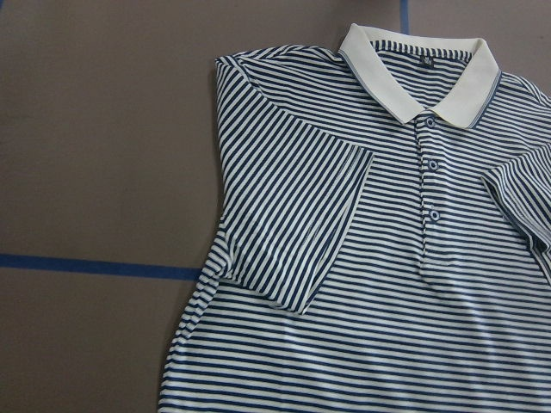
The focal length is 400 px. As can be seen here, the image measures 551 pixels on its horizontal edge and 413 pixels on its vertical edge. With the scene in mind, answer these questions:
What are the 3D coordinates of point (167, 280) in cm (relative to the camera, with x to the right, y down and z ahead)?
(-8.5, 5.6, 31.2)

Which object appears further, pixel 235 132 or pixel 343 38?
pixel 343 38

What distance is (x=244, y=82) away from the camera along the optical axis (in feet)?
1.210

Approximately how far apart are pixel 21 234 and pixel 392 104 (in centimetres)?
34.5

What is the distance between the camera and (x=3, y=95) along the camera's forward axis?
13.00 inches

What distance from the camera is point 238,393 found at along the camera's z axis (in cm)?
29.6

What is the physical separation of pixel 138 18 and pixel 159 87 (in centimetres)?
7.7

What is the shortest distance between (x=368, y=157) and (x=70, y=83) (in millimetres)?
272

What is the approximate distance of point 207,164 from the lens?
34.9 cm

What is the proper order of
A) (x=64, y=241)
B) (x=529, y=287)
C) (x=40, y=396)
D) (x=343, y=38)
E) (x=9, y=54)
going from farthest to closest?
(x=343, y=38)
(x=529, y=287)
(x=9, y=54)
(x=64, y=241)
(x=40, y=396)

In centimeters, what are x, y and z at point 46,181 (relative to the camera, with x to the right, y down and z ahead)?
(-18.1, -2.2, 31.7)

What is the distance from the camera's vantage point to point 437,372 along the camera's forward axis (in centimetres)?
33.0

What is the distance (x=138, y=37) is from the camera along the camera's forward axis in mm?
372

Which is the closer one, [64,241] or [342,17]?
[64,241]

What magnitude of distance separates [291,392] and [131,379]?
0.118m

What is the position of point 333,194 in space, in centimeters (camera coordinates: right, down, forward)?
(5.2, -1.3, 35.9)

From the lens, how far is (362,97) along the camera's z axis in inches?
15.91

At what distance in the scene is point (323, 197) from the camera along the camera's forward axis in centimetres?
35.6

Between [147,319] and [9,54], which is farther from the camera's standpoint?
[9,54]

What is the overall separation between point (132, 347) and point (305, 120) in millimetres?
245

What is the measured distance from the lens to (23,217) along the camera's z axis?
0.305 metres

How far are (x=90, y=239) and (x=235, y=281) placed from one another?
0.117 meters

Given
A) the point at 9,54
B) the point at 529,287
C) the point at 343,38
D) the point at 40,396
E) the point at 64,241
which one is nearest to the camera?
the point at 40,396
